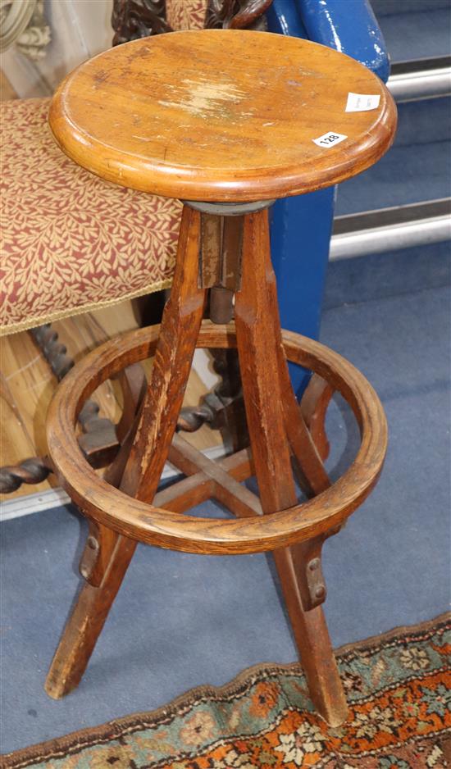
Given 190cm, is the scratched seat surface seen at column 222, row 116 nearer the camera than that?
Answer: yes
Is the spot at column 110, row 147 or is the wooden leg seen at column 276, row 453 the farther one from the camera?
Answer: the wooden leg seen at column 276, row 453
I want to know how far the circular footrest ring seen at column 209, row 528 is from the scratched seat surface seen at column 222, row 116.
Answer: 46.0cm
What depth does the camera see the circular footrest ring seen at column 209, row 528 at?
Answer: 154.1cm
